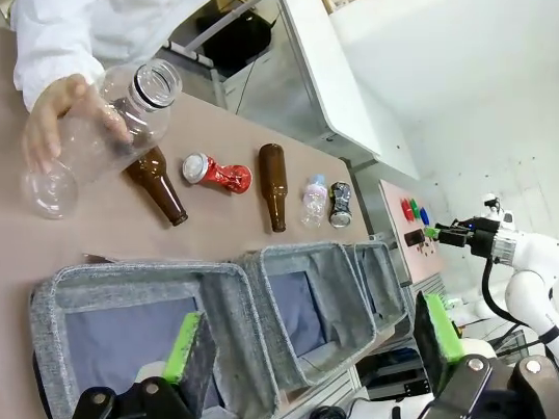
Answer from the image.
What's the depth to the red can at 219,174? 61.2 centimetres
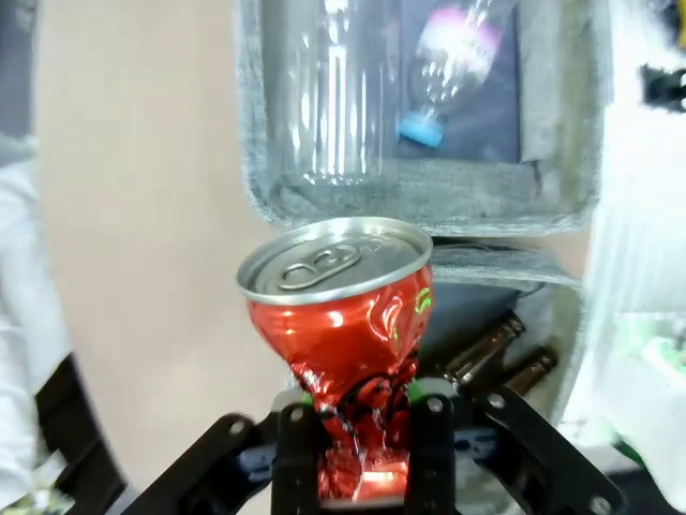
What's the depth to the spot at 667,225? 40.8 centimetres
